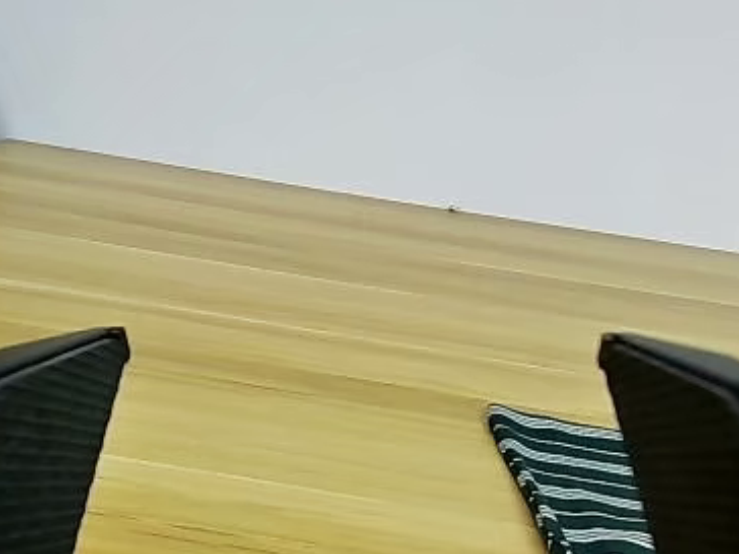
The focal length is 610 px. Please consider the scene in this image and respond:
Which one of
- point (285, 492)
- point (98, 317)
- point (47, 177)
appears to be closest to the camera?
point (285, 492)

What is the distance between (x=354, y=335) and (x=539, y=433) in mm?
156

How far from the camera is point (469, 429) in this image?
1.290 ft

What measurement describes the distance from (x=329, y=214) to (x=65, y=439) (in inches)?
26.89

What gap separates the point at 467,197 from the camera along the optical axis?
87.8 cm

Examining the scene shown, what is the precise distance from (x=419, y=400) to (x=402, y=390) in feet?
0.049

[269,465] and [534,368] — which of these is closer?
[269,465]

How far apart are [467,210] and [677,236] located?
293mm

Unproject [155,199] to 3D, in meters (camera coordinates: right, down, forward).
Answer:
(-0.242, -0.087, 0.681)

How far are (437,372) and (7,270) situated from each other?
1.121 ft

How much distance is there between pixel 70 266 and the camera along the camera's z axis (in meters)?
0.494

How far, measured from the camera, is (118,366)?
3.71 inches

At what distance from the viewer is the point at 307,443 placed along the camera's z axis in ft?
1.138

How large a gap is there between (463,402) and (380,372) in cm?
6.1

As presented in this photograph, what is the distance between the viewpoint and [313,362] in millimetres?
430

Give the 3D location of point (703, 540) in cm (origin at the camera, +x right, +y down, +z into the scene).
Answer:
(3.8, 3.0, 7.1)

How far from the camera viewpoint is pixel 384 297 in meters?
0.557

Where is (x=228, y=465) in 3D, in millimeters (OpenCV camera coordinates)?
(-74, 99, 317)

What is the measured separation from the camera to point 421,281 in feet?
1.999

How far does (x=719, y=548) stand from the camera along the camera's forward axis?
0.223ft

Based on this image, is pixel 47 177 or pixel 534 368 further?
pixel 47 177

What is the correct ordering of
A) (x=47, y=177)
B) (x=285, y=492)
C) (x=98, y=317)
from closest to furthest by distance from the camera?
1. (x=285, y=492)
2. (x=98, y=317)
3. (x=47, y=177)

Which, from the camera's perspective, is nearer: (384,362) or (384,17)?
(384,362)
